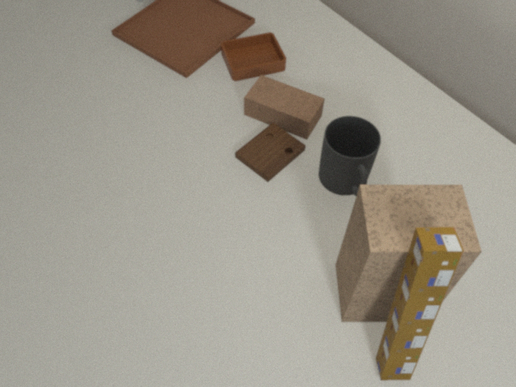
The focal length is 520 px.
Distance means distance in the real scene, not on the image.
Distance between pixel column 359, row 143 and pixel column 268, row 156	15.8 centimetres
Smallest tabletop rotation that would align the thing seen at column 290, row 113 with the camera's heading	64 deg
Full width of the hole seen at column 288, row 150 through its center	1.5 centimetres
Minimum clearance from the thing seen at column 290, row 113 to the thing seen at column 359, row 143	5.5 centimetres
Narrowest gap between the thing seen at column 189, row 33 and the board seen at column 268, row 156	21.0 centimetres
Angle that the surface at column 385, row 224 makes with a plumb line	90 deg
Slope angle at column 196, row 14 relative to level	0 deg
